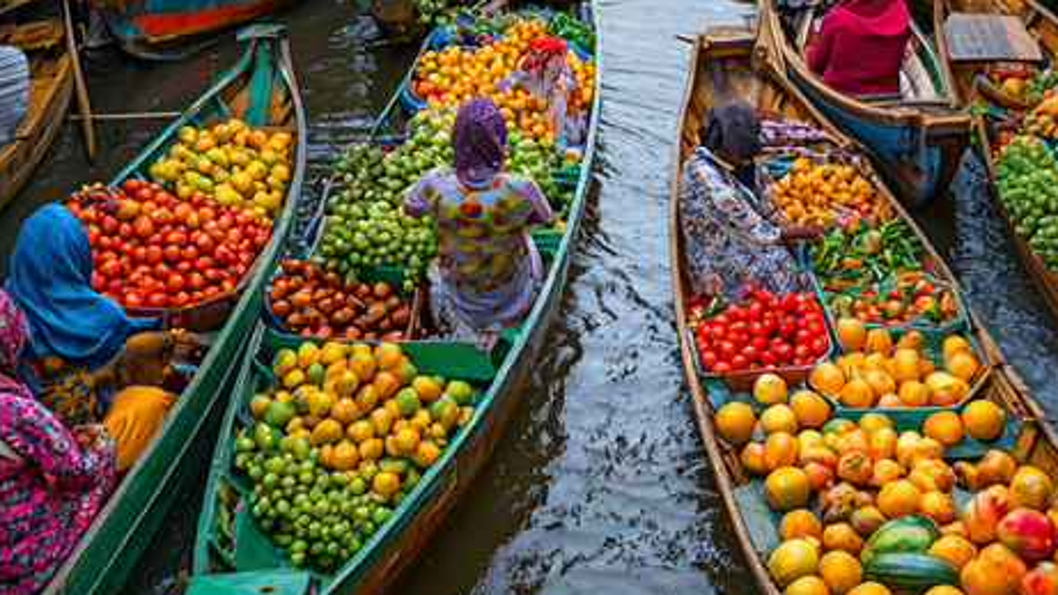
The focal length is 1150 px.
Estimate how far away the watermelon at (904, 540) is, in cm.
446.5
